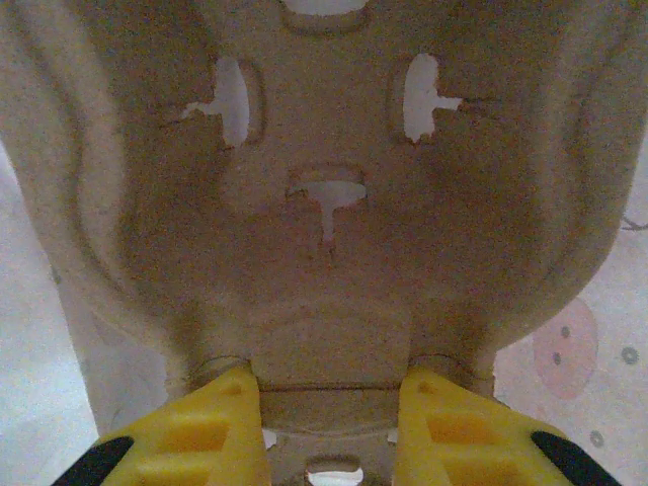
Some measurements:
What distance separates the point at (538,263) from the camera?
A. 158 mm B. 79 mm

B

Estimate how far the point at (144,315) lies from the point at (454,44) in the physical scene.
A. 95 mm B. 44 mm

A

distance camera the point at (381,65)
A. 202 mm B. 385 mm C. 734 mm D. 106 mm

D

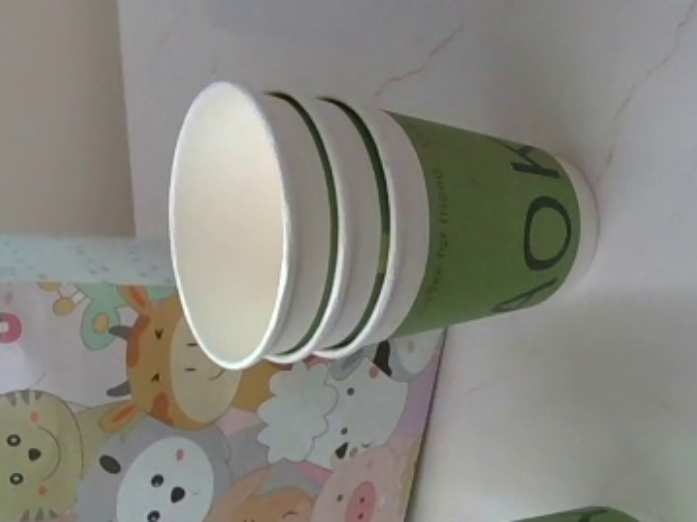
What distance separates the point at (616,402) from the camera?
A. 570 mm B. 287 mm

B

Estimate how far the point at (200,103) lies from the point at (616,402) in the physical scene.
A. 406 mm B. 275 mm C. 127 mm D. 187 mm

D

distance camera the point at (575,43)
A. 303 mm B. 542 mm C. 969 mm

A

